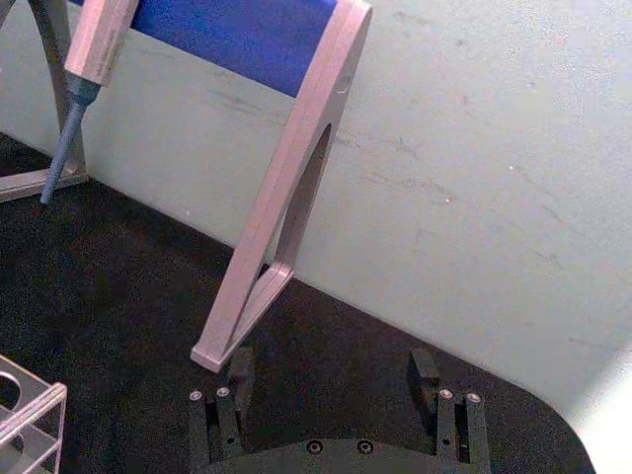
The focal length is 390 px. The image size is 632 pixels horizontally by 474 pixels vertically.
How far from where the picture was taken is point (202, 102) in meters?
0.416

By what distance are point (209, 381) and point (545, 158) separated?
0.339 m

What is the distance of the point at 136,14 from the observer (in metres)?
0.275

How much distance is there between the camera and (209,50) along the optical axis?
26.9 cm

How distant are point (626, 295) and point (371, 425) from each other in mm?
274

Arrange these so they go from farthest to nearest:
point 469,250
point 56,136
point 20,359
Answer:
point 56,136 → point 469,250 → point 20,359

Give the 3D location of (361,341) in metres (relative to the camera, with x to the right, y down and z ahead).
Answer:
(0.049, 0.105, 0.393)

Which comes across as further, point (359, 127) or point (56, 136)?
point (56, 136)

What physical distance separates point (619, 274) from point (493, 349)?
0.456 ft

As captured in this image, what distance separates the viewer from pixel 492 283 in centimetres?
39.5

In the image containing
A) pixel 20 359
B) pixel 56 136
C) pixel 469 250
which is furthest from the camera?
pixel 56 136

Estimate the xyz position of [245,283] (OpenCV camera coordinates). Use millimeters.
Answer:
(-49, 34, 281)

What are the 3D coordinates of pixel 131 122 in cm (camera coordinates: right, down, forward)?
(-21.1, -13.3, 44.9)

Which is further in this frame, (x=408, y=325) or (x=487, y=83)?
(x=408, y=325)

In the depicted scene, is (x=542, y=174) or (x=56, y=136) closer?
(x=542, y=174)

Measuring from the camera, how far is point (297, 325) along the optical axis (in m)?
0.379

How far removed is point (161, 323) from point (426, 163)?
0.279 meters

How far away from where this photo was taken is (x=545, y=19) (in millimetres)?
310

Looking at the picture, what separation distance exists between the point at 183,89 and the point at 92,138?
0.476ft

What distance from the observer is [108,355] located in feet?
0.905

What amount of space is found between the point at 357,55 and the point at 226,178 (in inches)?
8.69

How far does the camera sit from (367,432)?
0.976 ft

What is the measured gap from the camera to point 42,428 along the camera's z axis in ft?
0.598
